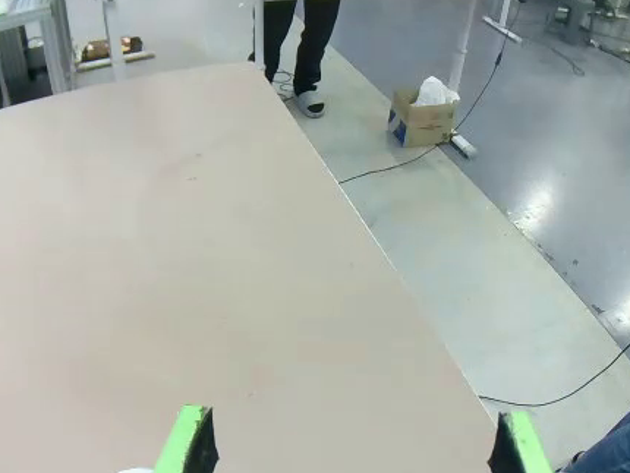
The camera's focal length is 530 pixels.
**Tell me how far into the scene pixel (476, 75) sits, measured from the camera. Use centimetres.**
337.2cm

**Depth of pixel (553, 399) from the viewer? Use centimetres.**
153.8cm

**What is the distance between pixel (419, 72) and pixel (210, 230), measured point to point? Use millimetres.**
2956mm

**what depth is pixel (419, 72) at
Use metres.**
3.291m

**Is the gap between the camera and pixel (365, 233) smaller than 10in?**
no

